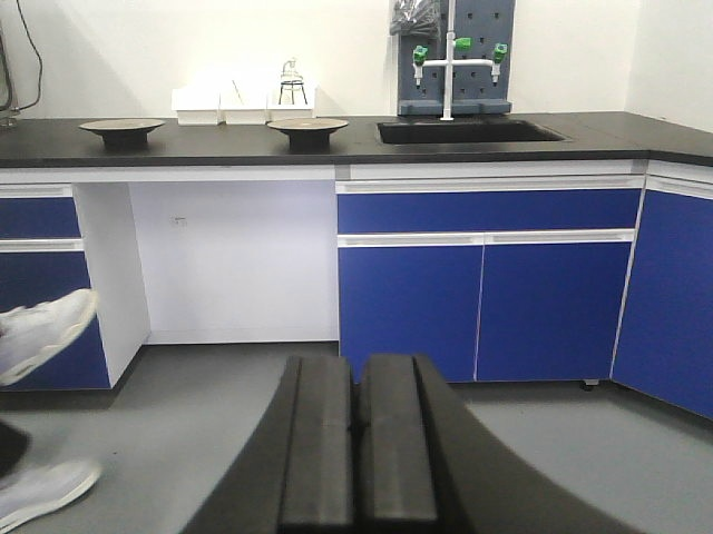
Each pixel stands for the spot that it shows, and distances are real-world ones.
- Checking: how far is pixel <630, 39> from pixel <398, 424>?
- About 2.3 meters.
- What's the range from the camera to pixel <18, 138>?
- About 1.6 meters.
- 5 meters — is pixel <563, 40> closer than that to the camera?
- Yes.
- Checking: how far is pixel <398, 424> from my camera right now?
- About 0.1 meters.
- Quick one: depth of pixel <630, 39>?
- About 2.0 meters.
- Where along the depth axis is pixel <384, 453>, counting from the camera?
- About 0.1 meters.
